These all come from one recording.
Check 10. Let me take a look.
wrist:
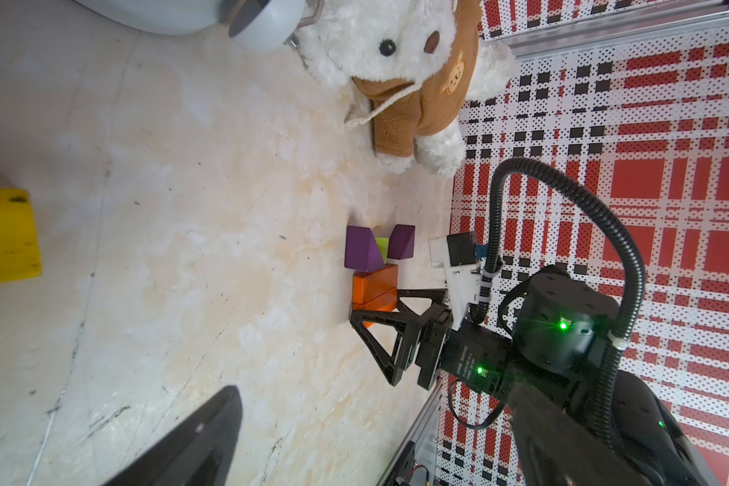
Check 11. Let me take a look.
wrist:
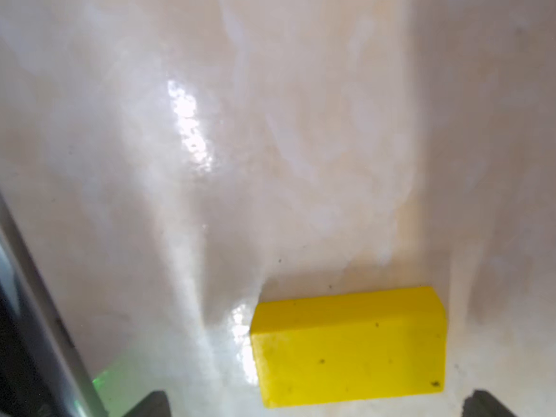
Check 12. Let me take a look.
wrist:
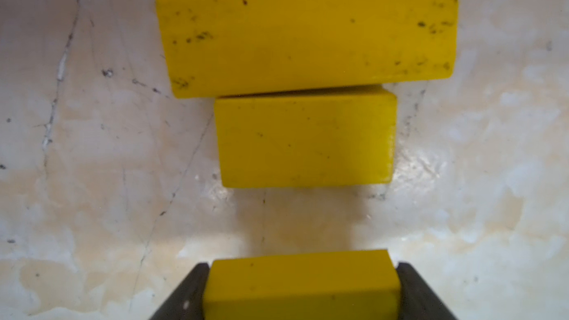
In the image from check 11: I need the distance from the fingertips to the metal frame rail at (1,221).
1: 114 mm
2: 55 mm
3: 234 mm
1
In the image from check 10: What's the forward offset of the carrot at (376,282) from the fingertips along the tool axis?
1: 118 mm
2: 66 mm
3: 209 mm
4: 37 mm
3
